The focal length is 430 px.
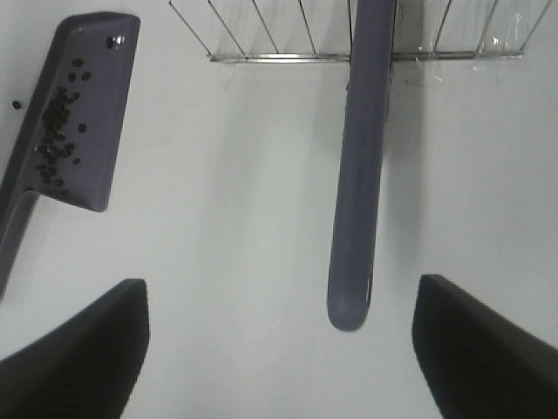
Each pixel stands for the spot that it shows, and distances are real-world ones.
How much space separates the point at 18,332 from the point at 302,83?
0.409m

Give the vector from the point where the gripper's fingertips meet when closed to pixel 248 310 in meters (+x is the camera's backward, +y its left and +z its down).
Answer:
(-0.309, 0.030, 0.083)

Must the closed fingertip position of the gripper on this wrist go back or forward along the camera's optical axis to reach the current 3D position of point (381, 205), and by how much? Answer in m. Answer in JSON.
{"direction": "forward", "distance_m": 0.292}

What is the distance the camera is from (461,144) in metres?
0.403

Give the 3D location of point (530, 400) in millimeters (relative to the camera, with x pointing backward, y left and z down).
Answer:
(-71, -41, 33)

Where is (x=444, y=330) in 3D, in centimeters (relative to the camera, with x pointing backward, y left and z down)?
(-10.2, -3.8, 3.2)

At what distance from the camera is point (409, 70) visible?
422mm

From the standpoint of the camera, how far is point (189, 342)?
439mm

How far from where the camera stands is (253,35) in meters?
0.463

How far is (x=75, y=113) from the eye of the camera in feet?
1.639

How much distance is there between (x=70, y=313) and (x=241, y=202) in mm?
224

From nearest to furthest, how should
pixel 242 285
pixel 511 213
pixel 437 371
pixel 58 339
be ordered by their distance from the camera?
pixel 58 339
pixel 437 371
pixel 511 213
pixel 242 285

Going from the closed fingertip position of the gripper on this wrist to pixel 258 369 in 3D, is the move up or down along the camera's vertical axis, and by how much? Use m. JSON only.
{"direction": "down", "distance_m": 0.137}

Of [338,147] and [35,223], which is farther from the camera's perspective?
[35,223]

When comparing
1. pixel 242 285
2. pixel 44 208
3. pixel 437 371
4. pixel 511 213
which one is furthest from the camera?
pixel 44 208

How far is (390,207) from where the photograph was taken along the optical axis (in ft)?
1.346

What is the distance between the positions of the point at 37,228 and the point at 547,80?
21.16 inches

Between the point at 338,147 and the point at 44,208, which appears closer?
the point at 338,147

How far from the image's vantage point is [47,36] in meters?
0.521

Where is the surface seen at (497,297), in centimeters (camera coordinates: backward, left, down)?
(-38.1, -18.9, 8.9)

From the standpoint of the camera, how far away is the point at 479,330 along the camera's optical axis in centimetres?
8.9

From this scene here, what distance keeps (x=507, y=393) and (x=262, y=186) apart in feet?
1.214

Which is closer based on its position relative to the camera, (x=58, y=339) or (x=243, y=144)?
(x=58, y=339)

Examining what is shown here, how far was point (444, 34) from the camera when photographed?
0.418 metres

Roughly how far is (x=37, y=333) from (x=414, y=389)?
1.293 ft

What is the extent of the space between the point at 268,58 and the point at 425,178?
0.658 feet

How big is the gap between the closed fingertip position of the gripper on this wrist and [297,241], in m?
0.307
